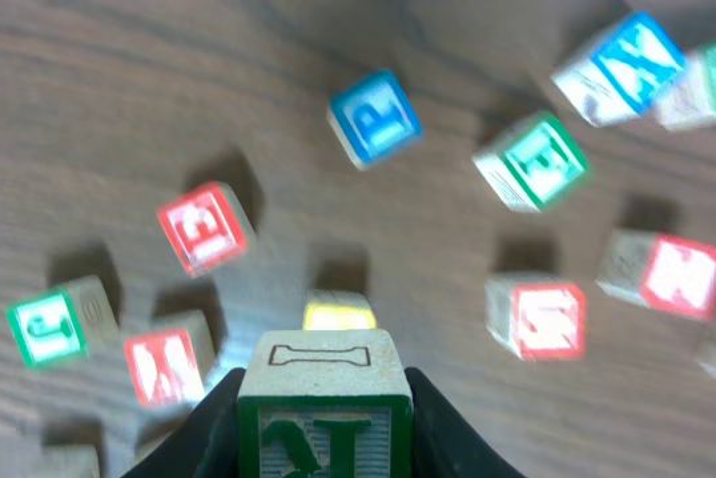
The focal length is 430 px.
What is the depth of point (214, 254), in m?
0.187
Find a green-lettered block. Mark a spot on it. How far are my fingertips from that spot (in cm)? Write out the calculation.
Where the fingertips would meet: pixel (312, 393), depth ≈ 9.5 cm
Green-lettered block: pixel (531, 164), depth ≈ 18.5 cm
Forward = object depth − fingertip depth = 18.5 − 9.5 = 9.0 cm
Right of the fingertips ≈ 9.3 cm
Down from the fingertips ≈ -6.6 cm
Distance = √(forward² + right² + down²) = √(9.0² + 9.3² + (-6.6)²) = 14.5 cm
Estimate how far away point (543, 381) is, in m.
0.226
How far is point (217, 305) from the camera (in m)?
0.221
